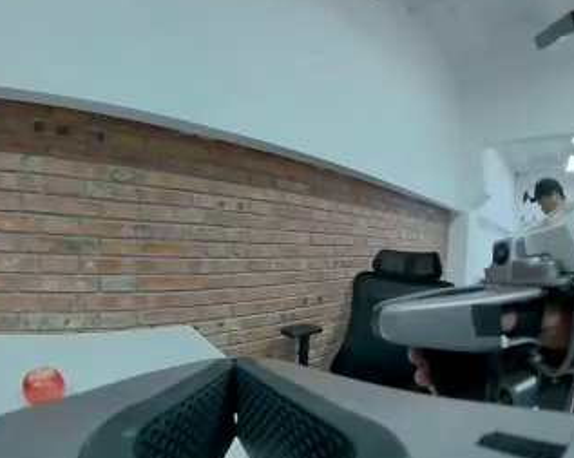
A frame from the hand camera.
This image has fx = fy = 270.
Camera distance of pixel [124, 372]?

516 millimeters.

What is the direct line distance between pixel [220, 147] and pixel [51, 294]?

~745 millimeters

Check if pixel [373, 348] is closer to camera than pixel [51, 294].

no

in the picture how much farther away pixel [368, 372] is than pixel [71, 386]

Roughly 809 millimeters farther from the camera.

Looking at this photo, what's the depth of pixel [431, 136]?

Roughly 2018 millimeters from the viewpoint.

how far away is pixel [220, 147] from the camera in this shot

The depth is 961 millimeters.

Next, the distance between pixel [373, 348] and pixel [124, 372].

About 1084 millimeters apart.

